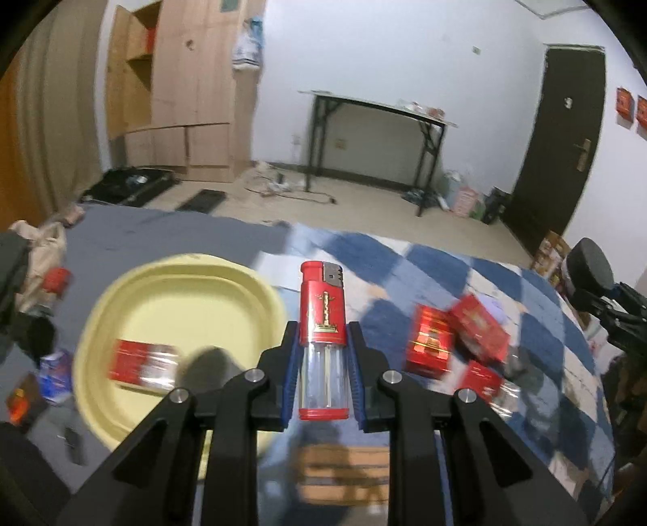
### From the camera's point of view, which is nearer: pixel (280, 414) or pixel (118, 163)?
pixel (280, 414)

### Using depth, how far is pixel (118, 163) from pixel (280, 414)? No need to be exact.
around 2.5 m

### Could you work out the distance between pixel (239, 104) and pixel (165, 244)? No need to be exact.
around 1.6 m

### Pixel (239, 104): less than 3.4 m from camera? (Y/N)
Y

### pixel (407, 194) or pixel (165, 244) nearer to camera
pixel (165, 244)

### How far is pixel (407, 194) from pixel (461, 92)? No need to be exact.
around 1.1 m

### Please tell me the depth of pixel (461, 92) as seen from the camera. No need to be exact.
around 1.4 m

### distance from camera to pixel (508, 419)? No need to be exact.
around 0.2 m

